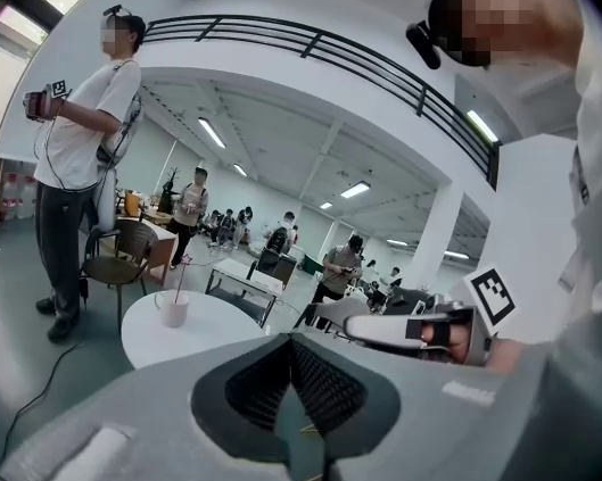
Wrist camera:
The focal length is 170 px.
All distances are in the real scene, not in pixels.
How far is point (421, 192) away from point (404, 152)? About 144 cm.
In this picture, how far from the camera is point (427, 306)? About 19 cm.
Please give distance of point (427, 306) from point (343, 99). About 197 cm.
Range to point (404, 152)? About 167 cm.
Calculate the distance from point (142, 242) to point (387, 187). About 379 cm.
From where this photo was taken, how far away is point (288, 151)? About 360 cm.
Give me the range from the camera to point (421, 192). About 271 cm.
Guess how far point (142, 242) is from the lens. About 102 cm.
